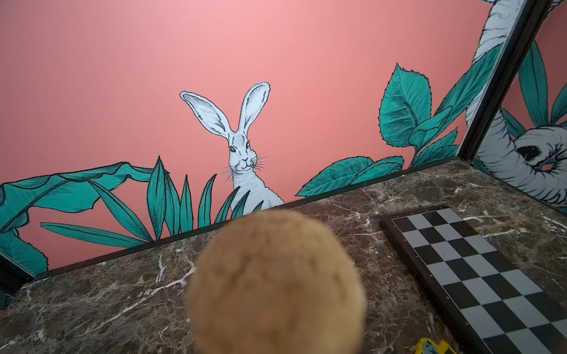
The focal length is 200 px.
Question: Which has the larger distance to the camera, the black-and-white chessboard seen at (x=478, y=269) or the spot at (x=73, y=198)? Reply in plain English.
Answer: I'd go with the spot at (x=73, y=198).

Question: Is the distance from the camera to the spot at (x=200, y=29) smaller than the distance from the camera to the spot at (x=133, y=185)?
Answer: Yes.

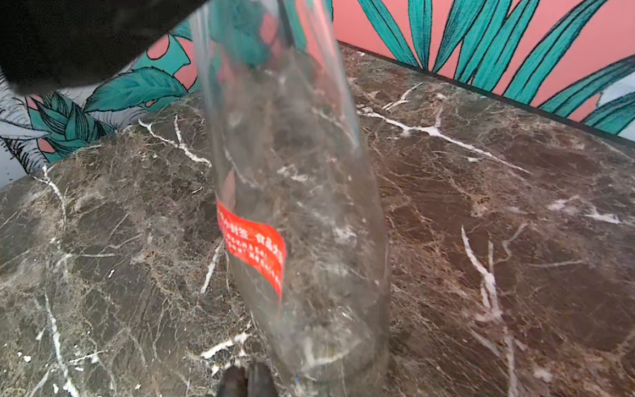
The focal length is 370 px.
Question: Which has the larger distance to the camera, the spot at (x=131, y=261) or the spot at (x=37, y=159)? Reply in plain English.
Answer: I'd go with the spot at (x=37, y=159).

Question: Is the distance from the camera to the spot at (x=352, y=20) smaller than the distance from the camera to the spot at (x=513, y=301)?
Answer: No.

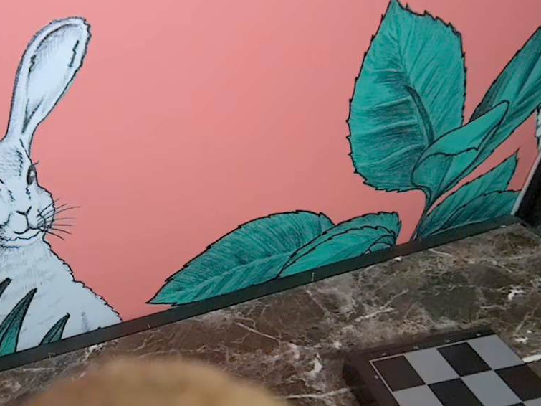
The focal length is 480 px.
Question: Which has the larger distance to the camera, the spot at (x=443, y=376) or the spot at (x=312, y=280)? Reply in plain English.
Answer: I'd go with the spot at (x=312, y=280).

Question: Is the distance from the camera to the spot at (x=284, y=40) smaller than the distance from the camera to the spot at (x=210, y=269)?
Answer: Yes.

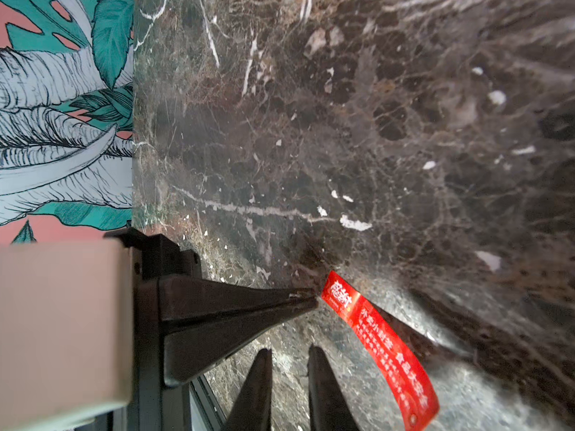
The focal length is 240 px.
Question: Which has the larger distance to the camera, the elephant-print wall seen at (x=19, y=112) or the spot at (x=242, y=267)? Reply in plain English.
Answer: I'd go with the elephant-print wall seen at (x=19, y=112).

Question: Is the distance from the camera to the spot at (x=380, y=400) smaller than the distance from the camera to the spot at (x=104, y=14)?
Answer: Yes.

